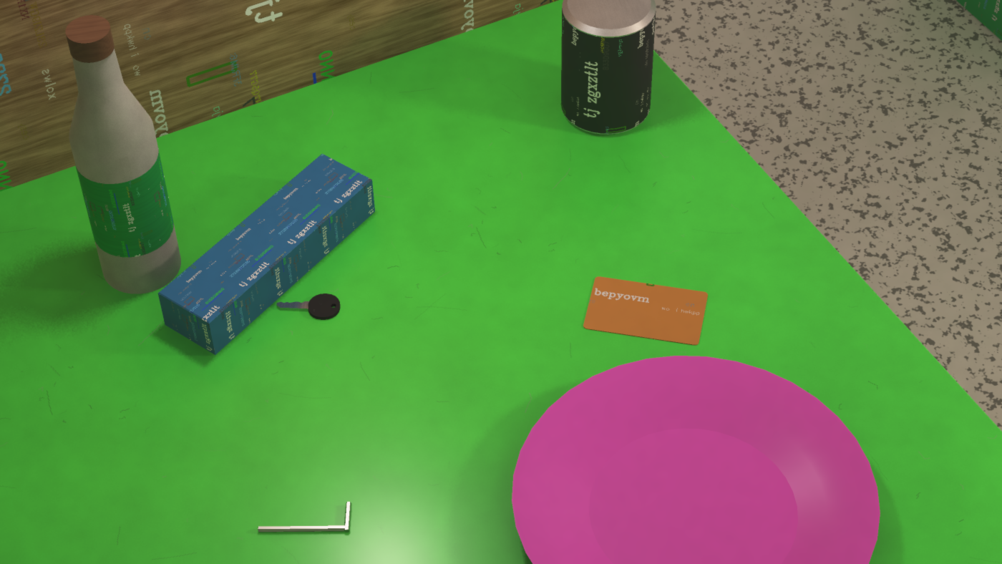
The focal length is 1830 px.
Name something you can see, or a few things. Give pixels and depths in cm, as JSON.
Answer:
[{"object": "card", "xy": [645, 310], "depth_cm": 136.5}, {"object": "bottle", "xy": [119, 167], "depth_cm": 129.2}]

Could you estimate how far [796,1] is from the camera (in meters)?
2.85

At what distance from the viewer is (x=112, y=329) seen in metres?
1.36

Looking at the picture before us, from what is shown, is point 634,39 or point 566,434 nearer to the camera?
point 566,434

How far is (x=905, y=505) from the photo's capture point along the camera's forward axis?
1.24m

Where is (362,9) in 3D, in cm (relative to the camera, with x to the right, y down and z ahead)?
(-11.5, -22.6, 152.0)

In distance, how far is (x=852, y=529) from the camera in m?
1.21

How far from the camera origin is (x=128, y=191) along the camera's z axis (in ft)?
4.30

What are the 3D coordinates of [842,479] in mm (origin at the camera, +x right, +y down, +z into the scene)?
(230, 133, 1237)

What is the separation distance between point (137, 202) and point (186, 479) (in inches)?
8.13

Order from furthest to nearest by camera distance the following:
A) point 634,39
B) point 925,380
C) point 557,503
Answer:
point 634,39, point 925,380, point 557,503

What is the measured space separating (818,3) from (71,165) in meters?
1.63

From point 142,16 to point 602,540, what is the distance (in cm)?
54.8

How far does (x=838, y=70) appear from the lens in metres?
2.73

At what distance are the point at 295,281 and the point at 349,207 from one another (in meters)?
0.07

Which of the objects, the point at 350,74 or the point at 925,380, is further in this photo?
the point at 350,74

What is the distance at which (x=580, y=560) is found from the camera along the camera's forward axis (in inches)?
47.31

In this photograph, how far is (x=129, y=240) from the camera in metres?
1.34
